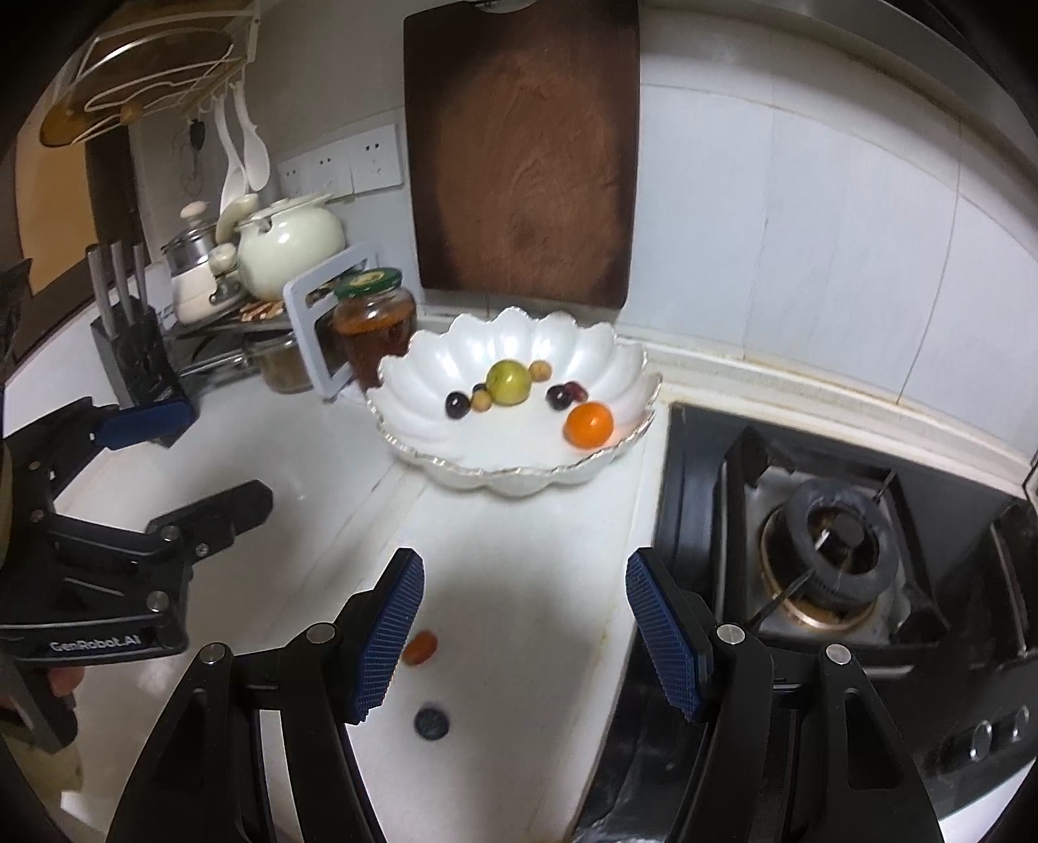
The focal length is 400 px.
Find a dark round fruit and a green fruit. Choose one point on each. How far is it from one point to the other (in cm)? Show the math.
Dark round fruit: at (432, 720), depth: about 19.8 cm
Green fruit: at (510, 382), depth: about 41.1 cm
Offset across the image: about 23.7 cm
Depth offset = 41.1 - 19.8 = 21.3 cm
Distance = sqrt(offset across the image^2 + depth offset^2) = sqrt(23.7^2 + 21.3^2) = 31.9 cm
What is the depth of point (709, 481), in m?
0.349
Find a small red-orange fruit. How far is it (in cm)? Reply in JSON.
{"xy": [420, 647], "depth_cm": 23.6}
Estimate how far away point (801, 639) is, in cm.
18.5
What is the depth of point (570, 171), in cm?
34.0
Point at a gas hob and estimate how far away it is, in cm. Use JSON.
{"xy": [837, 552], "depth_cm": 22.9}
